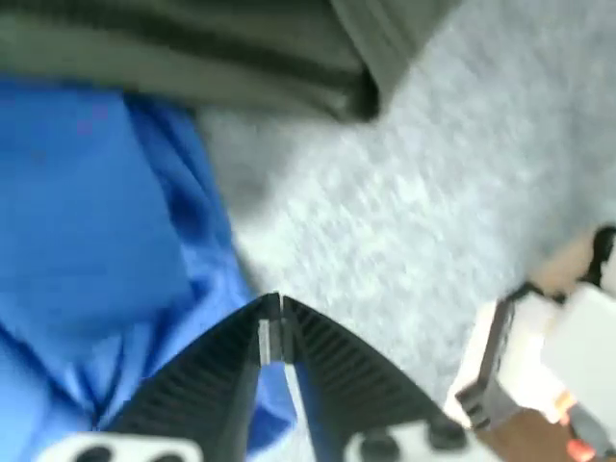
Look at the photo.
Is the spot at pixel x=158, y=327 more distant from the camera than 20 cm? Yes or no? no
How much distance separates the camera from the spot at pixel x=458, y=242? 17.7 cm or so.
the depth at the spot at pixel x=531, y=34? The spot at pixel x=531, y=34 sits about 14.4 cm away.
